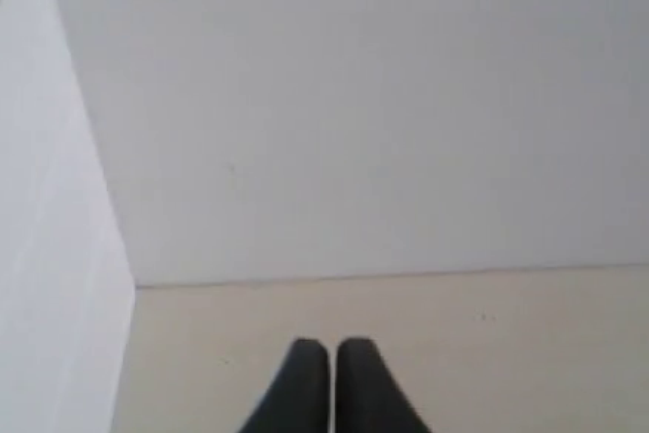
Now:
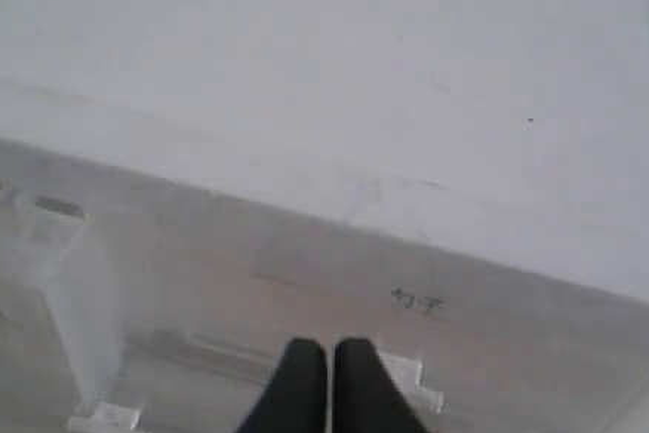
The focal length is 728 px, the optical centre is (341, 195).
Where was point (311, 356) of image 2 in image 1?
on the gripper
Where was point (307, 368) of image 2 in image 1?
on the gripper
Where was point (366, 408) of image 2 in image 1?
on the gripper
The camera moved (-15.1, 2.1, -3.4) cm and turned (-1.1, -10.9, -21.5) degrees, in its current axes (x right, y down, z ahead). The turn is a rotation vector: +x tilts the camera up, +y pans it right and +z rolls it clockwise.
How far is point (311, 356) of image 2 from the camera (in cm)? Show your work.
Match in image 1: it moves with the camera, so can't triangulate
Depth by eye ≈ 10.8 cm
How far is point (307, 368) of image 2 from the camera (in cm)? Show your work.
Match in image 1: it moves with the camera, so can't triangulate
Depth by eye ≈ 10.3 cm
